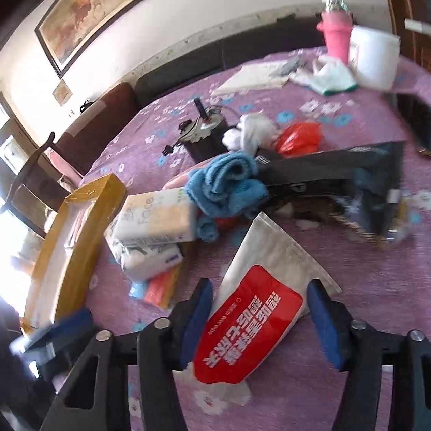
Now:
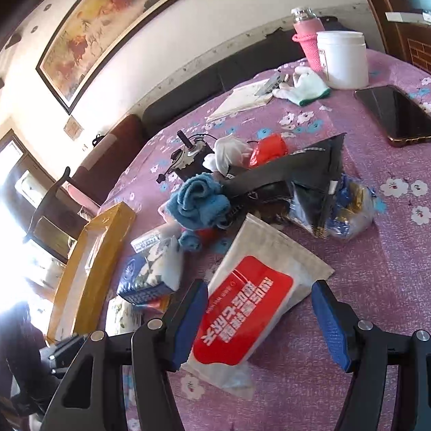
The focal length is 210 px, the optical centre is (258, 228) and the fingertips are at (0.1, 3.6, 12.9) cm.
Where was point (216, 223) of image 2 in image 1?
[244, 213]
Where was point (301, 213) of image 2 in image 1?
[365, 219]
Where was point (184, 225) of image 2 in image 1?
[206, 210]
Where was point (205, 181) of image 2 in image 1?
[247, 161]
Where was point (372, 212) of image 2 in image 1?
[410, 223]
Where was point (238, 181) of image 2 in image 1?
[277, 168]
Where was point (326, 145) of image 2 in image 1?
[388, 149]
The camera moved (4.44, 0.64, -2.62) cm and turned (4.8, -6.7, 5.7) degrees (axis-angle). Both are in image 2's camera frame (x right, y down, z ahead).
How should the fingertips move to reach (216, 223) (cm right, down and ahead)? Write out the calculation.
Match in image 1: (244, 213)
Lens distortion: small
Corrected for the turn = (244, 213) rotated by (-4.8, 6.7, -5.7) degrees = (268, 231)
Parallax in x = 268 - 216 = 52 px
Pixels from centre = 268 - 258 = 10 px
Depth = (focal length · move right - pixels from centre · move ahead) / parallax = (210 · 4.44 - 10 · (-2.62)) / 52 = (932.4 - (-26.2)) / 52 = 958.6 / 52 = 18.4 cm
Right of the camera = (x - centre x) · depth / focal length = (216 - 258) · 18.4 / 210 = -3.7 cm
Down from the camera = (y - centre y) · depth / focal length = (223 - 228) · 18.4 / 210 = -0.4 cm
From the fingertips = (right, down, depth) - fingertips = (-3.7, -0.4, 18.4) - (0.1, 3.6, 12.9) = (-3.8, -4.0, 5.5) cm
Between the fingers? no
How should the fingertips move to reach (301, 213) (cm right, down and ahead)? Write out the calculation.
Match in image 1: (365, 219)
Lens distortion: too large to triangulate
Depth ≈ 12.9 cm
Right of the camera = (x - centre x) · depth / focal length = (301 - 258) · 12.9 / 210 = 2.6 cm
Down from the camera = (y - centre y) · depth / focal length = (213 - 228) · 12.9 / 210 = -0.9 cm
From the fingertips = (right, down, depth) - fingertips = (2.6, -0.9, 12.9) - (0.1, 3.6, 12.9) = (2.5, -4.5, 0.0) cm
Between the fingers? no
